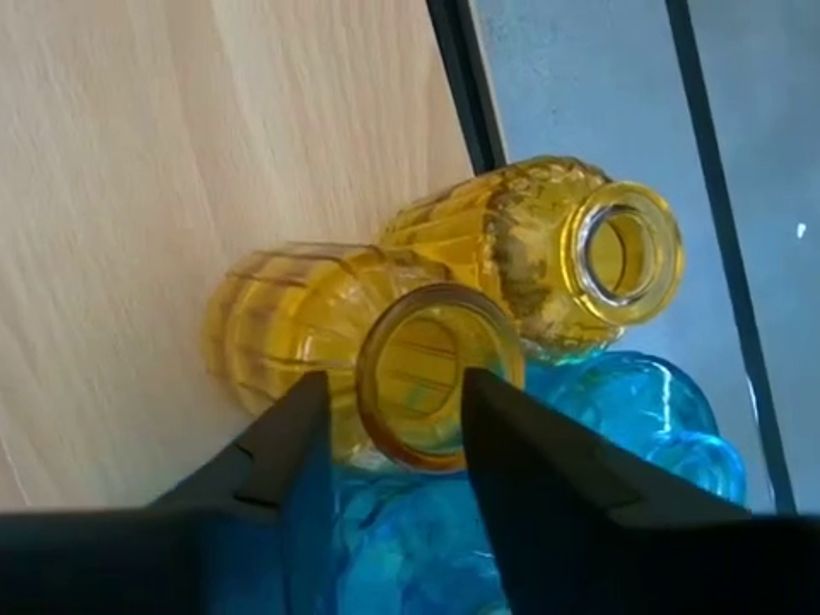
Operator: Once the image is turned upside down by a half-turn rotation, is the blue vase @ <624, 392> on the left or right of the yellow vase @ <351, 310>? Format: JSON
Robot: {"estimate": "left"}
Operator: On which side of the blue vase @ <624, 392>, left or right as the camera sees it, should a brace go so it doesn't tip when the gripper pulls it sideways? Format: JSON
Robot: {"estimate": "left"}
